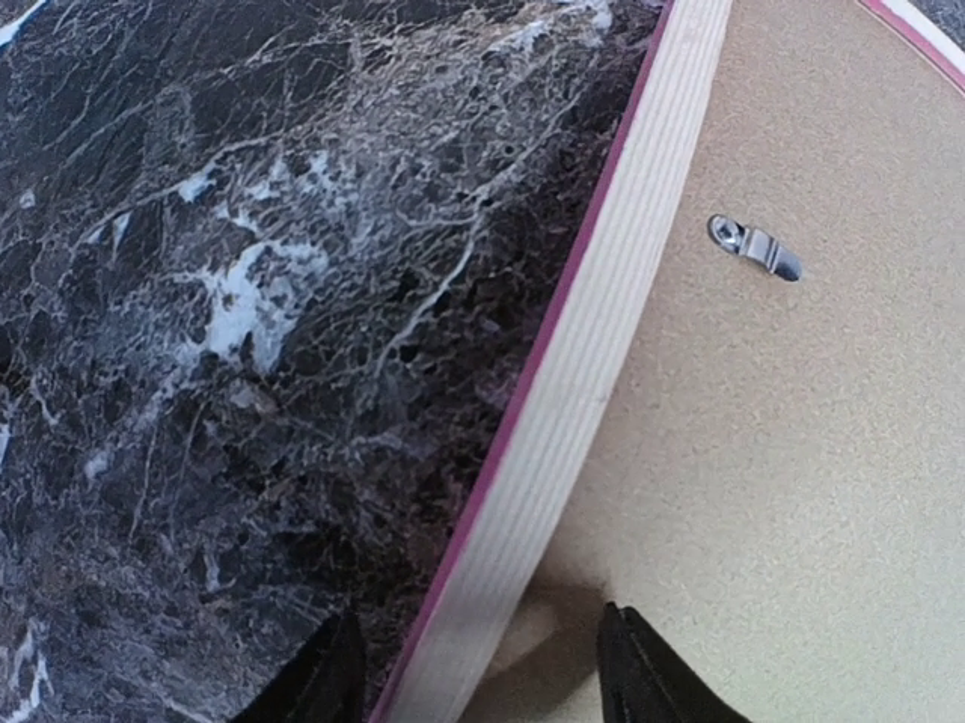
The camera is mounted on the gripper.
For the tool tip to get to the small silver metal turn clip, move it 57 mm right, 70 mm up and 42 mm forward.
